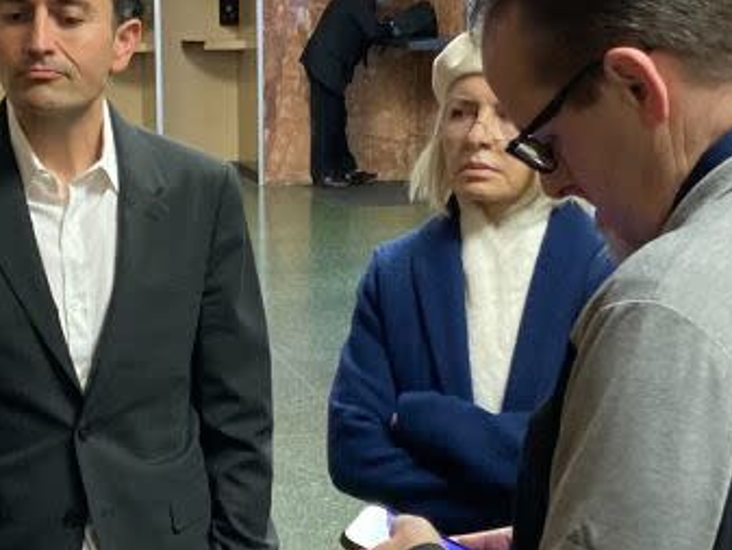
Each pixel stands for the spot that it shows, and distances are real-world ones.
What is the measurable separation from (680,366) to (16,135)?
53.9 inches

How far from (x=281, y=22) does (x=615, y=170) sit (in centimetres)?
1307

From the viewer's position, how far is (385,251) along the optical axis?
2.58 meters

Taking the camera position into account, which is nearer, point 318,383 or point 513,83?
point 513,83

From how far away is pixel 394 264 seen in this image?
8.35 ft

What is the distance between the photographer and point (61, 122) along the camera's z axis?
92.5 inches

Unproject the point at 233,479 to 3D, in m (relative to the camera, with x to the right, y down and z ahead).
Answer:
(-0.18, 0.28, 2.45)

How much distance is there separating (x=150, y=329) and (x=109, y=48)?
38cm

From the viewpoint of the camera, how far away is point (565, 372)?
133 centimetres

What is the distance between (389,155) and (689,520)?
1334 cm

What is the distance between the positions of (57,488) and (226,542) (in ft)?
0.92

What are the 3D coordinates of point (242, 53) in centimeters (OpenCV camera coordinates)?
(-104, -186, 1485)

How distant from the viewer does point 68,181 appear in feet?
7.79

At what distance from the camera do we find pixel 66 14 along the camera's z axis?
2332 mm

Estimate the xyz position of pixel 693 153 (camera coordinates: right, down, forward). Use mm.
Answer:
(248, -92, 1338)

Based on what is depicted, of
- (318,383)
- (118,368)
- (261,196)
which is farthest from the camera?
(261,196)

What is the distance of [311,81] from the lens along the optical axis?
14.1 m

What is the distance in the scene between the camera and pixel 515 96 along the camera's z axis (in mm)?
1384

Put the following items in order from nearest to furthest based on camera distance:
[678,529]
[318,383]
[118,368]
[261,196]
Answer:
[678,529] → [118,368] → [318,383] → [261,196]

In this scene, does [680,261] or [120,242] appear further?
[120,242]

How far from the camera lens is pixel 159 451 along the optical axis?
7.71 ft

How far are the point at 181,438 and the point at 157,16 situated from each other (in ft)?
41.4

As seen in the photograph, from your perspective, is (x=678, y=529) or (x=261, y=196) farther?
(x=261, y=196)
